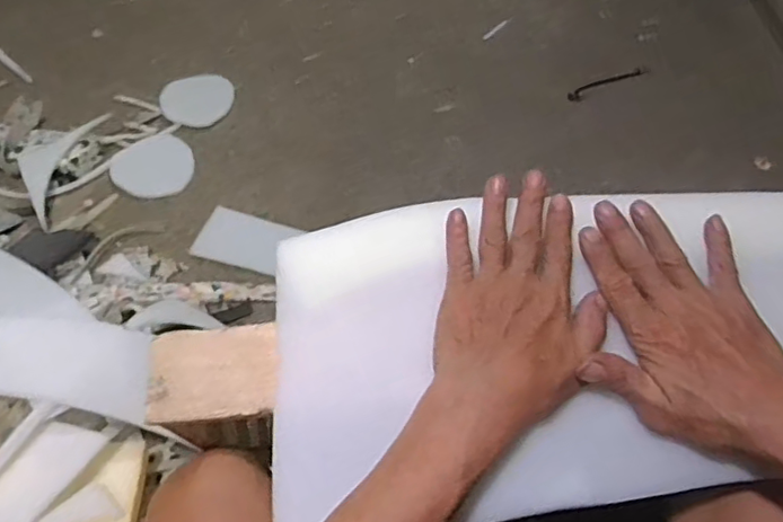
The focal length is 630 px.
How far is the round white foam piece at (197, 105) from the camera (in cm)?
137.8
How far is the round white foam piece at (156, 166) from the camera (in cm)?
123.5
